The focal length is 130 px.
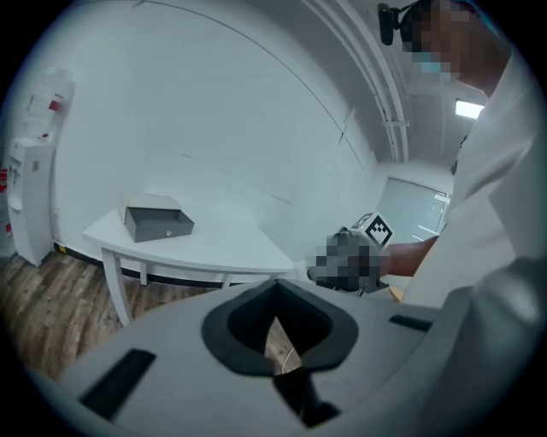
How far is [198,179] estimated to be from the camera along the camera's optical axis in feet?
2.39

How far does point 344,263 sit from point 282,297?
18.2 centimetres

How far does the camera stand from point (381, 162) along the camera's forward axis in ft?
5.46

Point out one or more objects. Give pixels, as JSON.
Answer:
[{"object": "box", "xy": [157, 224]}]

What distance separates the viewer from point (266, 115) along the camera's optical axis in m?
0.76

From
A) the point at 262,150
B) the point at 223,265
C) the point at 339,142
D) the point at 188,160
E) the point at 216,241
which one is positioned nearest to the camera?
the point at 223,265

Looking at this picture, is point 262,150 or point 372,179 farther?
point 372,179

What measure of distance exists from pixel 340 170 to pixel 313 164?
436mm

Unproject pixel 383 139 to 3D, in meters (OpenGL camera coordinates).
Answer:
(1.839, 1.328, -1.596)

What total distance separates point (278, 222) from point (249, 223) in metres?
0.27

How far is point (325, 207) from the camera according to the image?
4.506 feet

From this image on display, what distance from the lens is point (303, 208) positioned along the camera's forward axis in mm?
1228

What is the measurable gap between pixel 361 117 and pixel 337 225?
58.14 inches

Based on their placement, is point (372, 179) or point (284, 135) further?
point (372, 179)

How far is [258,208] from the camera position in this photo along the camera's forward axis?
1.00 meters

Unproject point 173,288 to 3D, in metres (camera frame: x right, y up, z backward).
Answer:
(-0.839, -0.596, -0.832)

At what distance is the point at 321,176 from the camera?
3.902ft

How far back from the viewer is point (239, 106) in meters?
0.66
